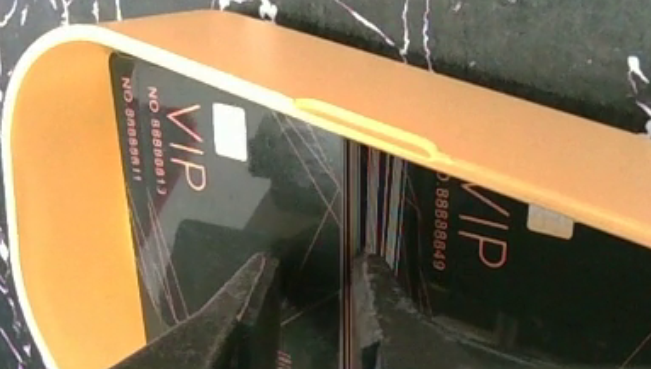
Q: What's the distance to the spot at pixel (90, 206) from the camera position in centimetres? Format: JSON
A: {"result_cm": 18.3}
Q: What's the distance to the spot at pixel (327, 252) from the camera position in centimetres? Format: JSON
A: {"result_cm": 14.6}
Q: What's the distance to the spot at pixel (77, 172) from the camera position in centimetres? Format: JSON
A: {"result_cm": 17.8}
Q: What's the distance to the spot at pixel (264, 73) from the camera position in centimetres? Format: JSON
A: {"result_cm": 12.7}
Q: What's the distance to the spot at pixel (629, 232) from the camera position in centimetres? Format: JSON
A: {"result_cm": 9.2}
